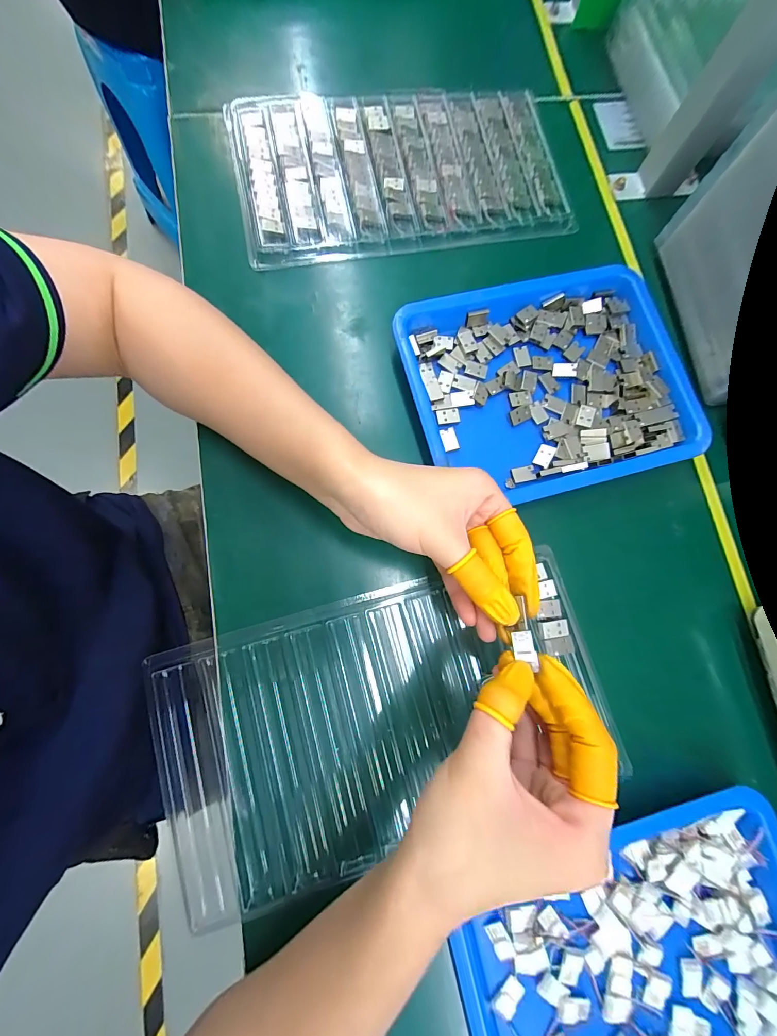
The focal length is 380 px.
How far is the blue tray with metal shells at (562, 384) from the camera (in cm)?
29.7
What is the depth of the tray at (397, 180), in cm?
33.7
